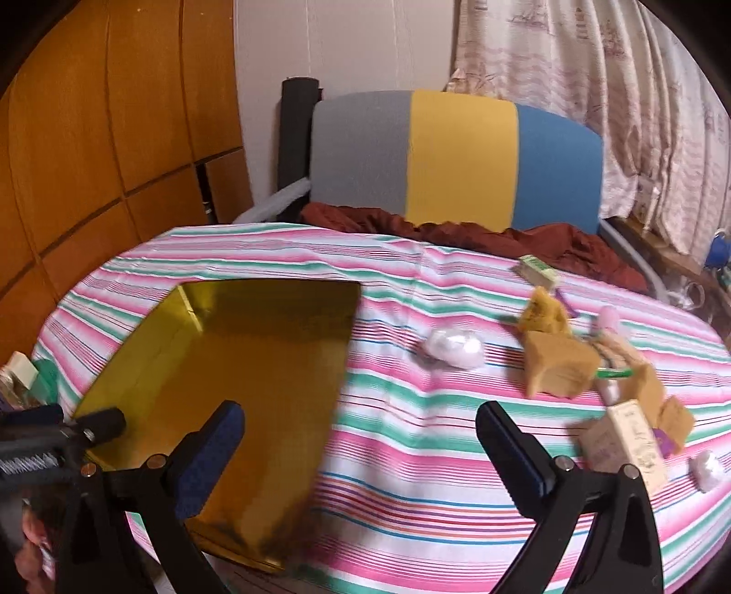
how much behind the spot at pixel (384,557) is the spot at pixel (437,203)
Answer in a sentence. I'd say 74.6 cm.
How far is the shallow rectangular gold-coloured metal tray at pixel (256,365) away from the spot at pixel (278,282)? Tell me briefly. Looks like 10.1 cm.
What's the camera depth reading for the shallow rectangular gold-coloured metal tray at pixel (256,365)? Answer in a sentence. The camera is 28.6 cm from the shallow rectangular gold-coloured metal tray at pixel (256,365).
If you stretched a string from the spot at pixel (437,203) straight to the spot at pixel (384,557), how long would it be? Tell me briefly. Roughly 96.9 cm in a straight line.
